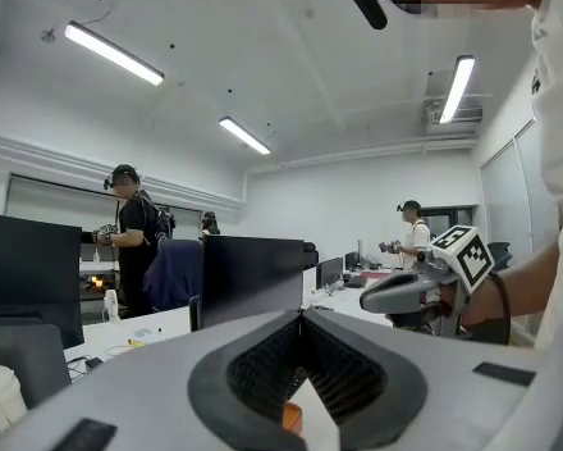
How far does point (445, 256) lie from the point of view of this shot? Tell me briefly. The distance between the lens and point (445, 256) is 8.1 inches.
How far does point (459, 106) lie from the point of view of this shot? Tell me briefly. The distance between the lens and point (459, 106) is 78.6 inches.
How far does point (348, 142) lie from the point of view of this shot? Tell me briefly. The distance between the lens and point (348, 142) is 141.6 inches.
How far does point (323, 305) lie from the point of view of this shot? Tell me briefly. The distance between the lens and point (323, 305) is 51.3 inches.
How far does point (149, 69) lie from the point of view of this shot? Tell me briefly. The distance between the lens and point (149, 69) is 57.7 inches.
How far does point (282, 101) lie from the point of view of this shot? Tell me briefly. The distance between the lens and point (282, 101) is 114.8 inches.
